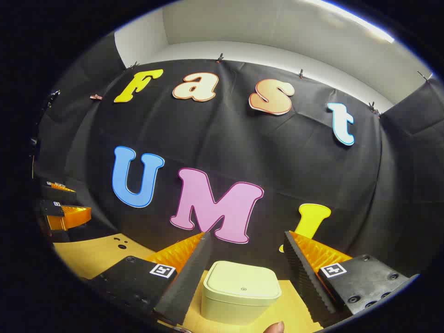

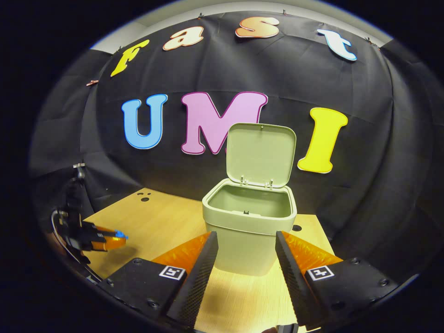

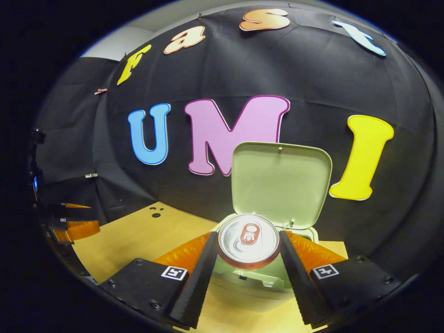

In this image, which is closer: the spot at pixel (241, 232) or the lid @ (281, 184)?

the spot at pixel (241, 232)

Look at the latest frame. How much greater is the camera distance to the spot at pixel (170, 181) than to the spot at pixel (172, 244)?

6.3 inches

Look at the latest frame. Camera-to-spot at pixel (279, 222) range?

11.3 inches

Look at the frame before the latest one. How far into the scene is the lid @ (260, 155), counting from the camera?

16.1 inches

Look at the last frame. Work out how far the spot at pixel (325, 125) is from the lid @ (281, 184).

9.2 inches

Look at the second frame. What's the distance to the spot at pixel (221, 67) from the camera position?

18.8 inches

